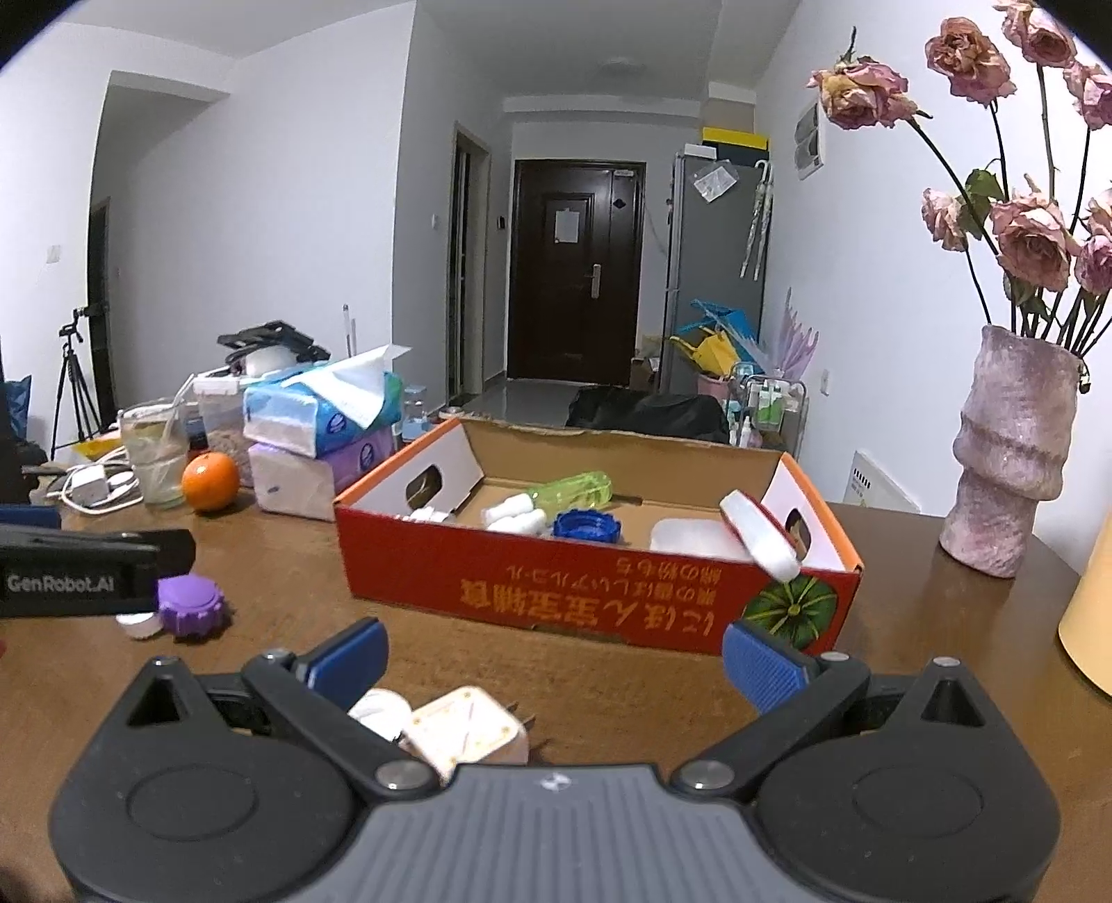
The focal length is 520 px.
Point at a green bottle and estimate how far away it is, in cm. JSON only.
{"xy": [572, 489], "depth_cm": 46.1}
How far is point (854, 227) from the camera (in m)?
1.299
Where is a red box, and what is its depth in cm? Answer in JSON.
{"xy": [591, 590], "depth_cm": 29.3}
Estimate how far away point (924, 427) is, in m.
0.946
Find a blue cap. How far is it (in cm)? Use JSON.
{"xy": [584, 525], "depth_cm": 42.9}
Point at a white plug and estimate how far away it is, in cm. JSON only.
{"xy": [461, 729], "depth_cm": 20.1}
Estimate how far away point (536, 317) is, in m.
4.501
